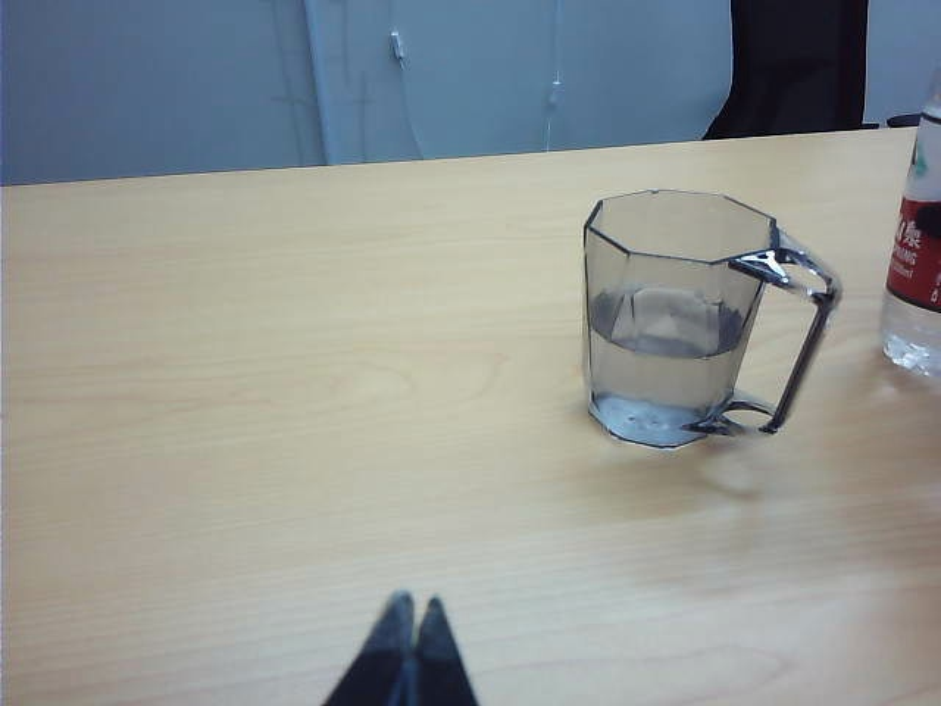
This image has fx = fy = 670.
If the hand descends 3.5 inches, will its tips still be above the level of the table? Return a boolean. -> true
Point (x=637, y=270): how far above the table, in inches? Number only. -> 3.8
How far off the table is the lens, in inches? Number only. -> 8.7
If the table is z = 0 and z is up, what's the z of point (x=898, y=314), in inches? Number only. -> 1.2
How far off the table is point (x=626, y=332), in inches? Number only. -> 2.5
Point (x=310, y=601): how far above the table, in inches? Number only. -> 0.0
